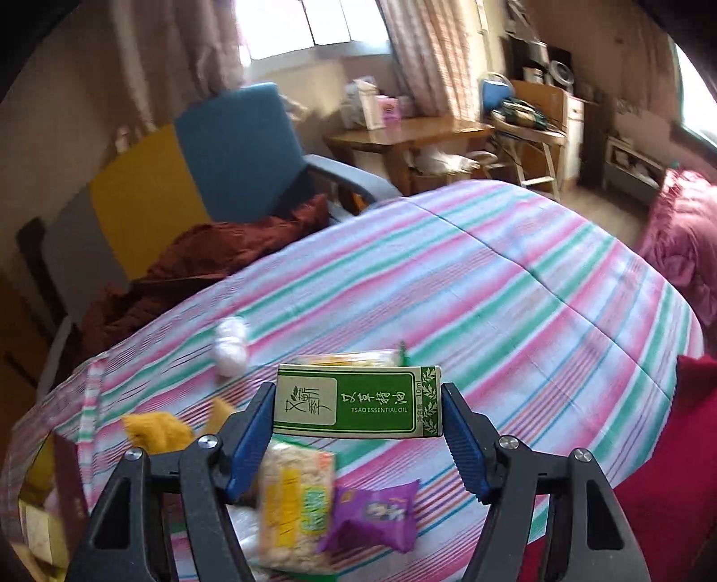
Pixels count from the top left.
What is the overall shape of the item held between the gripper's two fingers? A rectangular box
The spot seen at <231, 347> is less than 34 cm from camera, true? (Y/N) Y
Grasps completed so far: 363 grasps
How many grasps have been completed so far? 363 grasps
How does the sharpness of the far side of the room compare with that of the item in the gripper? The far side of the room looks softer and blurrier than the held item.
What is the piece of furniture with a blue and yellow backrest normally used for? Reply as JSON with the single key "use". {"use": "sitting"}
